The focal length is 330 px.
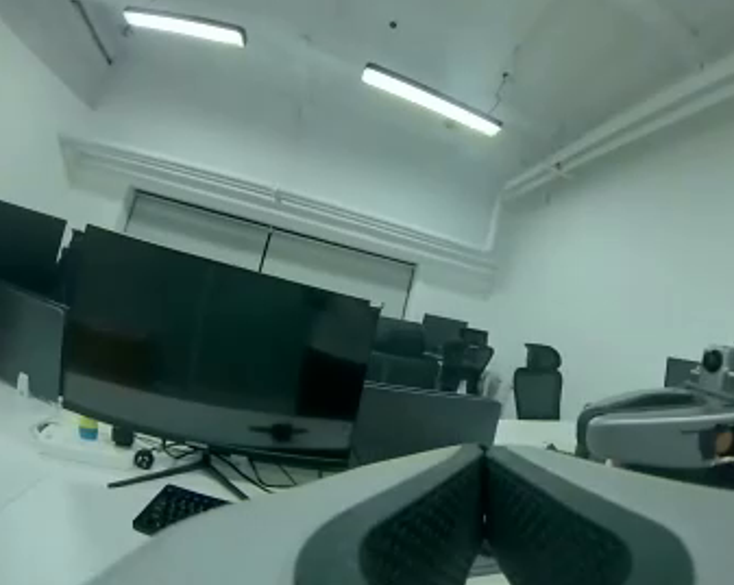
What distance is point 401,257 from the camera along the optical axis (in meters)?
3.99

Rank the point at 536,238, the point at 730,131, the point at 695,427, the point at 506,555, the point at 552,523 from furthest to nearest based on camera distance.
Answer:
the point at 536,238 → the point at 730,131 → the point at 695,427 → the point at 506,555 → the point at 552,523

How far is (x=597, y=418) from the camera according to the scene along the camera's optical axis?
145 mm

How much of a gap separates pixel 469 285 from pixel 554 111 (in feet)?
7.51

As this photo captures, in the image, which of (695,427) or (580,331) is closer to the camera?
(695,427)

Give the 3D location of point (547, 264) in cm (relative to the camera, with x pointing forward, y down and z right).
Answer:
(290.7, -28.7, 176.5)

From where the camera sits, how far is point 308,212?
142.60 inches

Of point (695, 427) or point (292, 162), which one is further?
point (292, 162)

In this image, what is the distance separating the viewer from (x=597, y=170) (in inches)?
93.95

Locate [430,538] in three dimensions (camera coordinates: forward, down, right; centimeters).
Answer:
(7.3, 6.4, 1.2)

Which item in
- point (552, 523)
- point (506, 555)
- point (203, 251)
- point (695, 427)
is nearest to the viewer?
point (552, 523)

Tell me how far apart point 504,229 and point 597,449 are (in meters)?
4.04

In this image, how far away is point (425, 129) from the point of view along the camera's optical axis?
354.4 cm

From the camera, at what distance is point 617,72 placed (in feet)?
5.96

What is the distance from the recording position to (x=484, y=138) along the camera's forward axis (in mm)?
3303

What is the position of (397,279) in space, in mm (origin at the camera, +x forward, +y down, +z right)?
(4176, -165, 374)

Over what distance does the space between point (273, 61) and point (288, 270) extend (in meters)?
2.31

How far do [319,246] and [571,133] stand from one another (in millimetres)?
3160

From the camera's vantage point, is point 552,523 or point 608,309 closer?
point 552,523

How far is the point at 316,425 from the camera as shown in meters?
0.69

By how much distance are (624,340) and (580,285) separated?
2.265 feet

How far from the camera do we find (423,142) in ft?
11.84

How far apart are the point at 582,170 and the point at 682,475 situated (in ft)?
11.08
